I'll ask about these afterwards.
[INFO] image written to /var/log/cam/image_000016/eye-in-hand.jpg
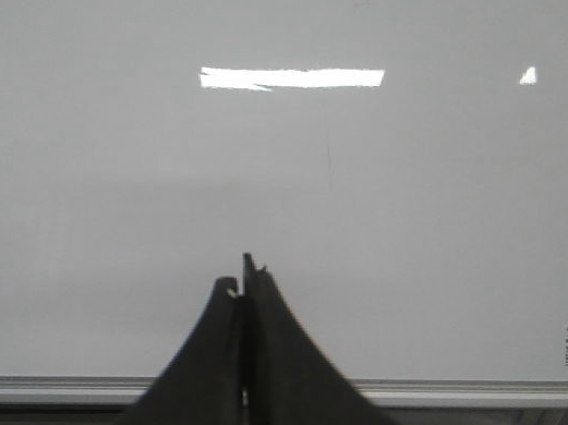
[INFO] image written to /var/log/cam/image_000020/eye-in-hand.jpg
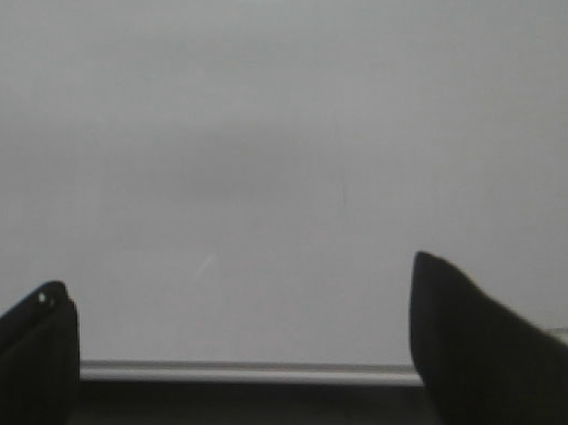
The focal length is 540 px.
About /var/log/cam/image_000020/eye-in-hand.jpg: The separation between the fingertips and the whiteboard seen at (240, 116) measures 27 centimeters.
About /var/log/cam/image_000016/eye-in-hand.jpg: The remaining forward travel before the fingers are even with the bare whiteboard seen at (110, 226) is 23 centimeters.
